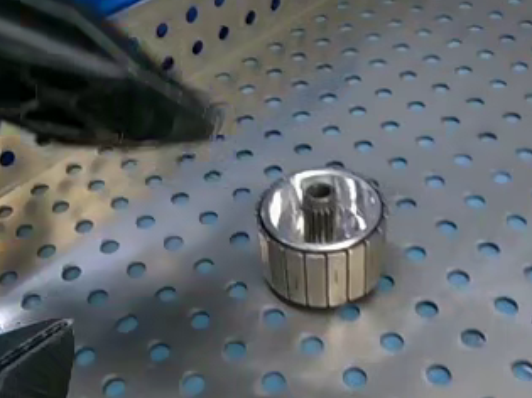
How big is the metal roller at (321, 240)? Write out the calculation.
Actual span ≈ 3.9 cm
Endpoints: (321, 169), (321, 307)
Span in the image = 307 - 169 = 138 px
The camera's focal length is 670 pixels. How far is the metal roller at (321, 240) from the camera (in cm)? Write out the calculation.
Distance = focal length * actual span / span in the image = 670 * 3.9 / 138 = 18.9 cm
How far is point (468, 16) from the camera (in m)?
0.29
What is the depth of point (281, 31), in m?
0.30
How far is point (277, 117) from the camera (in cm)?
25.2
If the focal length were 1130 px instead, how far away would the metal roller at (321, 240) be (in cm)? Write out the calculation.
Distance = focal length * actual span / span in the image = 1130 * 3.9 / 138 = 31.9 cm
